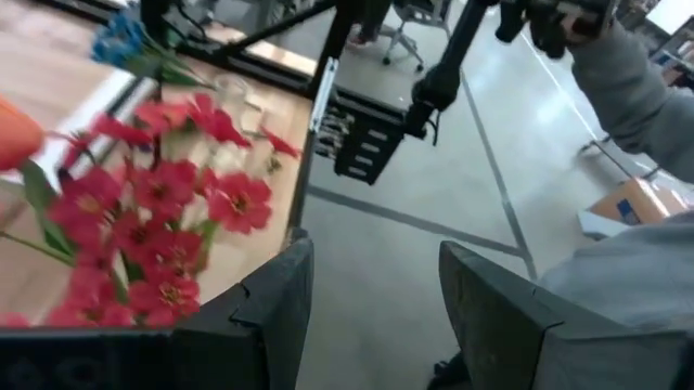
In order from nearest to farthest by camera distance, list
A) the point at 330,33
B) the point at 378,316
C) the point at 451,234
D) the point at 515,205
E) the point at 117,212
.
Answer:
the point at 117,212 < the point at 330,33 < the point at 378,316 < the point at 451,234 < the point at 515,205

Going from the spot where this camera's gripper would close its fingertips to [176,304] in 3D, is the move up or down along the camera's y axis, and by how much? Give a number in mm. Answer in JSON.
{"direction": "down", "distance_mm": 39}

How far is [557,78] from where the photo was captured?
14.334 ft

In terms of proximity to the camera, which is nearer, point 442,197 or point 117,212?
point 117,212

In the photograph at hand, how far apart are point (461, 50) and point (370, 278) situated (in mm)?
1052

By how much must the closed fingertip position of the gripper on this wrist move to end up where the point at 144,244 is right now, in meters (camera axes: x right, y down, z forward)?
(-0.127, 0.008, 0.089)

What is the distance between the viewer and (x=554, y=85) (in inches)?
170.13

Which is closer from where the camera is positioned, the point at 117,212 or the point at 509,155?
the point at 117,212

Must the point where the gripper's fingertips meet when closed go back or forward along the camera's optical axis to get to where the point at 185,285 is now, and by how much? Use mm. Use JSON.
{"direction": "forward", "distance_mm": 83}

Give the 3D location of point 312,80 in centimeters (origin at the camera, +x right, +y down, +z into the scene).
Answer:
(-8.0, -25.6, 76.9)

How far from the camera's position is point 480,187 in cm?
230.6

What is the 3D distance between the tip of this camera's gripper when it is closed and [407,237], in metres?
1.700

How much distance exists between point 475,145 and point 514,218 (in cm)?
67.9

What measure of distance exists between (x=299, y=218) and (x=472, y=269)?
1.669 feet

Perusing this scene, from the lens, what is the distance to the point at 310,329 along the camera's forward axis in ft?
4.254

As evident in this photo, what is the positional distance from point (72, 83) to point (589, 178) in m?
3.579

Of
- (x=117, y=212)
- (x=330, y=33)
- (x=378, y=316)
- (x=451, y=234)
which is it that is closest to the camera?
(x=117, y=212)

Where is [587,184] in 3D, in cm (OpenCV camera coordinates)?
(200.8, -10.8, 294.0)

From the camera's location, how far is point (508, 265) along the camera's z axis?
190.6 centimetres

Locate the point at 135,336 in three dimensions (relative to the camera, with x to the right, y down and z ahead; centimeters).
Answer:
(-2.1, 1.4, 3.4)

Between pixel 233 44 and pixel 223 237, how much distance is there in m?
0.441

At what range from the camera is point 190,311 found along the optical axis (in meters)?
0.190

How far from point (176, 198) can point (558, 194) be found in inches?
116.70

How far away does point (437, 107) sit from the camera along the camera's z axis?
795 mm

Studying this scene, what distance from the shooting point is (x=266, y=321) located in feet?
0.199

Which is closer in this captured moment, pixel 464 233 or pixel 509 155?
pixel 464 233

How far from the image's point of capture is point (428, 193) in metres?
2.066
